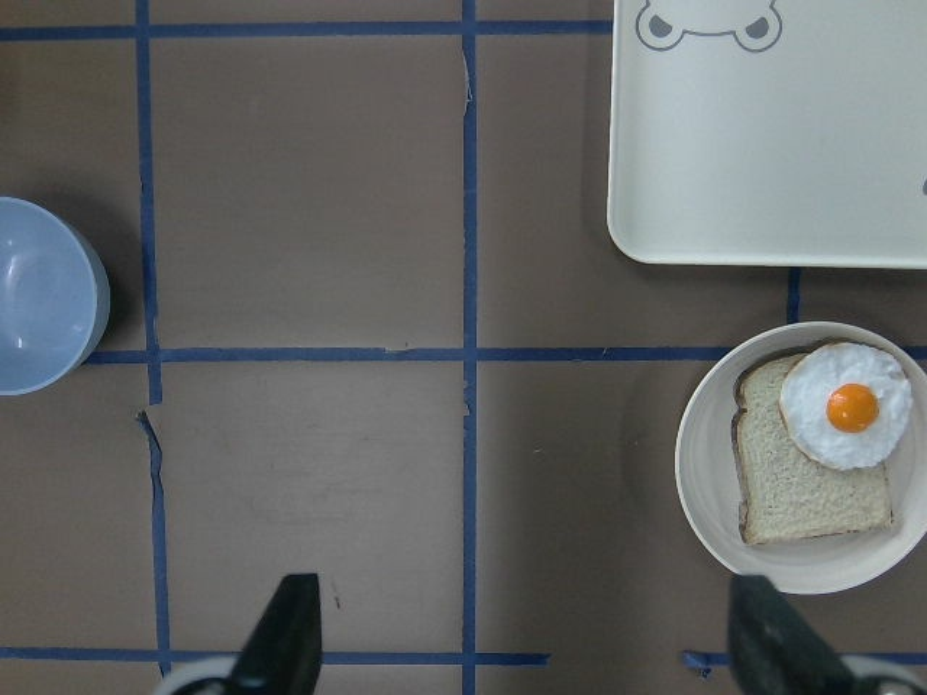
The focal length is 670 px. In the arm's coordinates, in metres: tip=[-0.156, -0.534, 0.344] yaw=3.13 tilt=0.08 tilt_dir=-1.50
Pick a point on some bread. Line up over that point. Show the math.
Bread: pixel (797, 498)
Going straight down, the gripper lands at: (491, 412)
Error right in the picture ≈ 0.222 m
Error up in the picture ≈ -0.064 m
Picture right, in the arm's axes = (cos(yaw), sin(yaw)) = (cos(3.13), sin(3.13)) = (-1.000, 0.012)
Picture up, in the arm's axes = (-sin(yaw), cos(yaw)) = (-0.012, -1.000)
Move = error right × picture right + error up × picture up = 0.222 × (-1.000, 0.012) + (-0.064) × (-0.012, -1.000) = (-0.221, 0.067) m
New position = tip + move = (-0.156, -0.534) + (-0.221, 0.067) = (-0.377, -0.467) m
Distance to move = √((-0.221)² + 0.067²) = 0.231 m
Lined up to begin with (within 0.02 m)? 0.231 ≥ 0.02, so no
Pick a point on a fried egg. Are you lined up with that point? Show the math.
Fried egg: pixel (845, 398)
Going straight down, the gripper lands at: (491, 412)
Error right in the picture ≈ 0.249 m
Error up in the picture ≈ 0.009 m
Picture right, in the arm's axes = (cos(yaw), sin(yaw)) = (cos(3.13), sin(3.13)) = (-1.000, 0.012)
Picture up, in the arm's axes = (-sin(yaw), cos(yaw)) = (-0.012, -1.000)
Move = error right × picture right + error up × picture up = 0.249 × (-1.000, 0.012) + 0.009 × (-0.012, -1.000) = (-0.249, -0.006) m
New position = tip + move = (-0.156, -0.534) + (-0.249, -0.006) = (-0.405, -0.540) m
Distance to move = √((-0.249)² + (-0.006)²) = 0.249 m
Lined up (within 0.02 m)? 0.249 ≥ 0.02, so no
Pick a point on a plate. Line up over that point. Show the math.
Plate: pixel (832, 563)
Going straight down, the gripper lands at: (491, 412)
Error right in the picture ≈ 0.250 m
Error up in the picture ≈ -0.115 m
Picture right, in the arm's axes = (cos(yaw), sin(yaw)) = (cos(3.13), sin(3.13)) = (-1.000, 0.012)
Picture up, in the arm's axes = (-sin(yaw), cos(yaw)) = (-0.012, -1.000)
Move = error right × picture right + error up × picture up = 0.250 × (-1.000, 0.012) + (-0.115) × (-0.012, -1.000) = (-0.249, 0.118) m
New position = tip + move = (-0.156, -0.534) + (-0.249, 0.118) = (-0.405, -0.416) m
Distance to move = √((-0.249)² + 0.118²) = 0.276 m
Lined up to begin with (within 0.02 m)? 0.276 ≥ 0.02, so no
